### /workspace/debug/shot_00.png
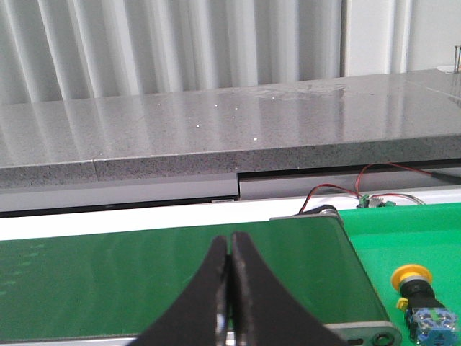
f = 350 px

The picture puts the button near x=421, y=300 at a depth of 13 inches.
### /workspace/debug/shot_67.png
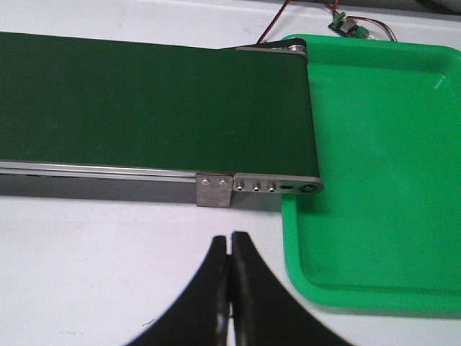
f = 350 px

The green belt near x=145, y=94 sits 13 inches from the camera.
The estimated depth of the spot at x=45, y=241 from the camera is 13 inches.
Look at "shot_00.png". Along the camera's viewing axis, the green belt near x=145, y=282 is 13 inches out.
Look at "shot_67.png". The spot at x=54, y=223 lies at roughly 13 inches from the camera.
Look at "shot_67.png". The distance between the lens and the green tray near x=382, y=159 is 16 inches.
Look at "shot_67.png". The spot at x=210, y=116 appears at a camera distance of 13 inches.
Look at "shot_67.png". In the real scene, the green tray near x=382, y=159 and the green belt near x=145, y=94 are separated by 11 inches, point to point.
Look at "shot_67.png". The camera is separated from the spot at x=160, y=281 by 13 inches.
